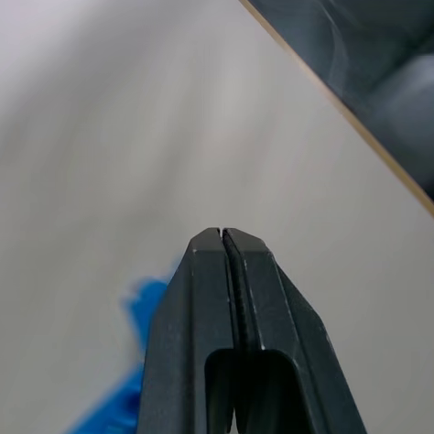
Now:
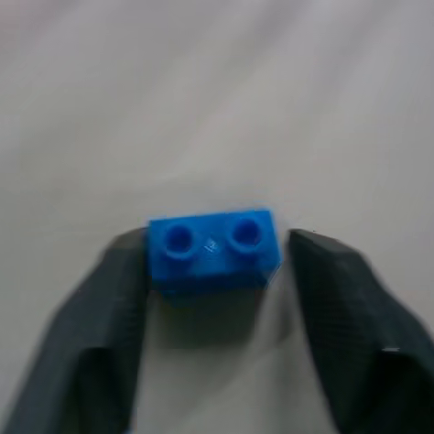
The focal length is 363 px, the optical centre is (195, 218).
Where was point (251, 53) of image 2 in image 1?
[175, 215]
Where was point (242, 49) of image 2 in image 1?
[167, 212]
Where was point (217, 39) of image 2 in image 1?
[144, 206]
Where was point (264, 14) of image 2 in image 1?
[182, 172]
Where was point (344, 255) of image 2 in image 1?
on the gripper
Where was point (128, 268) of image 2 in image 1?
on the gripper
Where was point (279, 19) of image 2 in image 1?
[196, 176]
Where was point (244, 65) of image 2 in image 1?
[170, 229]
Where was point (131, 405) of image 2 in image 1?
on the gripper
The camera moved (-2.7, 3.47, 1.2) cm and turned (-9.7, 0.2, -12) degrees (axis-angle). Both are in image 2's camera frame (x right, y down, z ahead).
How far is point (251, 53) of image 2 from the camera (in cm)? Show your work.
In image 1: (175, 215)
Lens distortion: small
Corrected for the turn = (175, 215) rotated by (9.7, -0.2, 12) degrees = (181, 149)
Disparity in y = 149 - 53 = 96 px
Pixels from centre = 149 - 218 = -69 px
Depth = (focal length * move down - pixels from centre * move ahead) / disparity = (363 * 3.47 - (-69) * 1.2) / 96 = (1259.61 - (-82.8)) / 96 = 1342.41 / 96 = 14.0 cm
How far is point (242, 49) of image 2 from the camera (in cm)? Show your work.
In image 1: (167, 212)
Lens distortion: small
Corrected for the turn = (167, 212) rotated by (9.7, -0.2, 12) degrees = (174, 144)
Disparity in y = 144 - 49 = 95 px
Pixels from centre = 144 - 218 = -74 px
Depth = (focal length * move down - pixels from centre * move ahead) / disparity = (363 * 3.47 - (-74) * 1.2) / 95 = (1259.61 - (-88.8)) / 95 = 1348.41 / 95 = 14.2 cm
